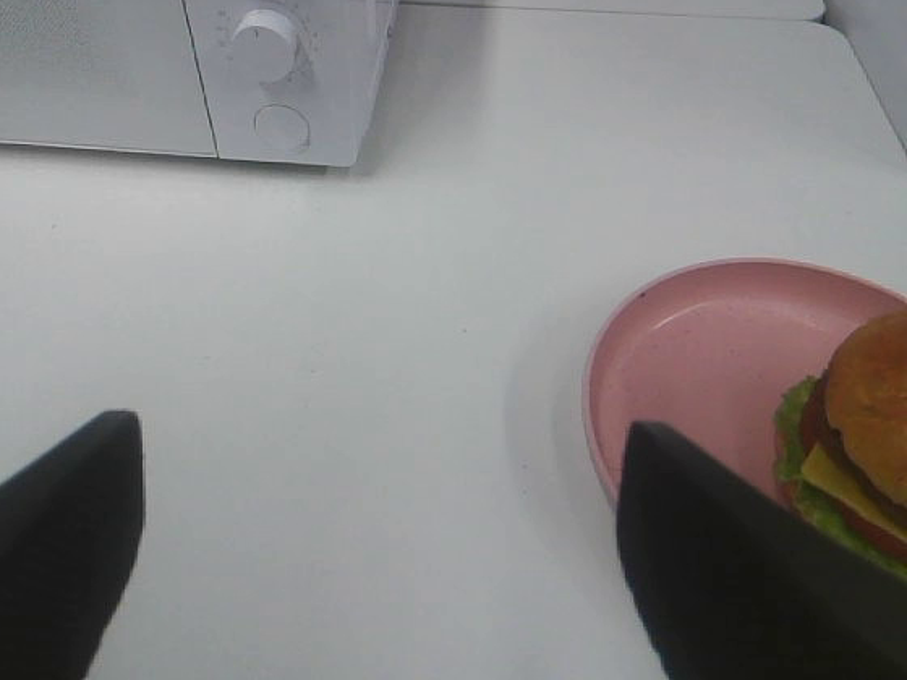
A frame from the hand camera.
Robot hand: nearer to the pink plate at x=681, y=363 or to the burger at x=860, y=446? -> The burger
